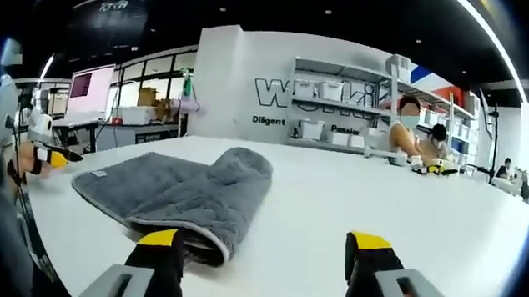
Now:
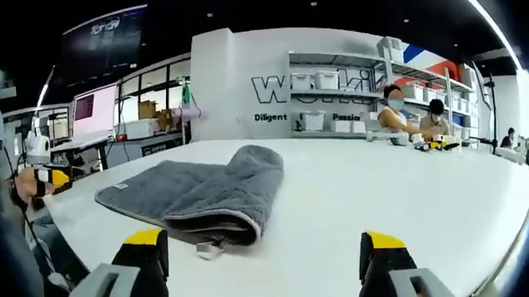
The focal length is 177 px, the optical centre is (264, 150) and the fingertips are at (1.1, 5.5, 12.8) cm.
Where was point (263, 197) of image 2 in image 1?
[240, 212]
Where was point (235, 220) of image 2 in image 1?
[201, 238]
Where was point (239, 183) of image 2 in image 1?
[217, 191]
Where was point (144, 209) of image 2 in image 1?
[116, 204]
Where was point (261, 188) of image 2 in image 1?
[241, 200]
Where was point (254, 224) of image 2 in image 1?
[222, 246]
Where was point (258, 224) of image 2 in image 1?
[226, 246]
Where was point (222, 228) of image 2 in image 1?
[186, 243]
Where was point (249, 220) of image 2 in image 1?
[215, 241]
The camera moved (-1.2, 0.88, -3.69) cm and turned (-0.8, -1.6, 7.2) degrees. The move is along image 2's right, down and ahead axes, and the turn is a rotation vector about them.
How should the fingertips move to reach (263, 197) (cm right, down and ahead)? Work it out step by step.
Same point in image 1: (240, 212)
Lens distortion: too large to triangulate
Estimated depth ≈ 25.0 cm
Right of the camera ≈ -0.2 cm
Down from the camera ≈ 6.8 cm
Offset = (right, down, depth) - fingertips = (-0.2, 6.8, 25.0) - (1.1, 5.5, 12.8) = (-1.3, 1.3, 12.2) cm
Between the fingers? no
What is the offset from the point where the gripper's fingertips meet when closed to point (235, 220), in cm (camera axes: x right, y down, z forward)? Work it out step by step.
Same point in image 1: (201, 238)
Lens distortion: too large to triangulate
Estimated depth ≈ 19.1 cm
Right of the camera ≈ -3.3 cm
Down from the camera ≈ 8.1 cm
Offset = (right, down, depth) - fingertips = (-3.3, 8.1, 19.1) - (1.1, 5.5, 12.8) = (-4.4, 2.6, 6.3) cm
Between the fingers? no
